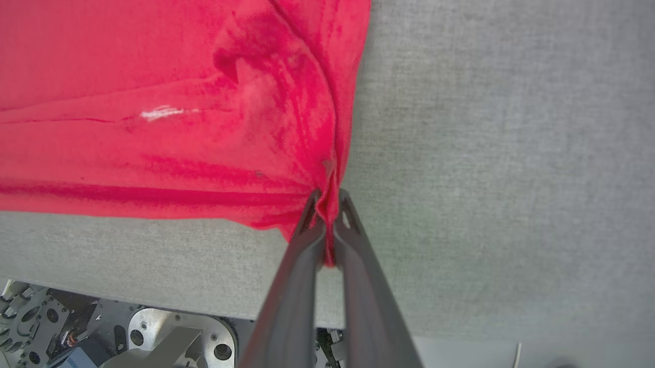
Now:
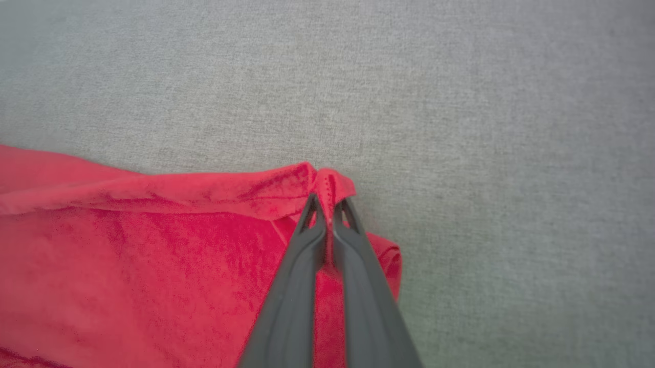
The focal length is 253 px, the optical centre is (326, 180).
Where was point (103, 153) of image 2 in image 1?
out of view
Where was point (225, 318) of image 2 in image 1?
[189, 33]
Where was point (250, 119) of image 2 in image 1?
out of view
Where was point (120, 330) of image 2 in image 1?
[66, 81]
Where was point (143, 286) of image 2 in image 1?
[79, 24]
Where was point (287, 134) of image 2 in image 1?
out of view
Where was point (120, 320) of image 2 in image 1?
[62, 70]
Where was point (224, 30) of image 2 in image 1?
out of view
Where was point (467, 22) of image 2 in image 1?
out of view
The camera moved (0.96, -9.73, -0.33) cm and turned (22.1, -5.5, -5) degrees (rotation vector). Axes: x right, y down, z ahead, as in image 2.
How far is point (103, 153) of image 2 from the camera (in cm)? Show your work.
Same point in image 1: out of view, so can't triangulate
Estimated depth: about 18.5 cm
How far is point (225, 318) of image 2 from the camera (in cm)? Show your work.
Same point in image 1: (189, 33)
Lens distortion: small
With the camera's turn undone = (189, 33) rotated by (-22.1, 5.5, 5) degrees = (241, 139)
Disparity in y = 139 - 318 = -179 px
Pixels from centre = 139 - 180 = -41 px
Depth = (focal length * move down - pixels from centre * move ahead) / disparity = (253 * (-9.73) - (-41) * (-0.33)) / (-179) = (-2461.69 - 13.53) / (-179) = -2475.22 / (-179) = 13.8 cm
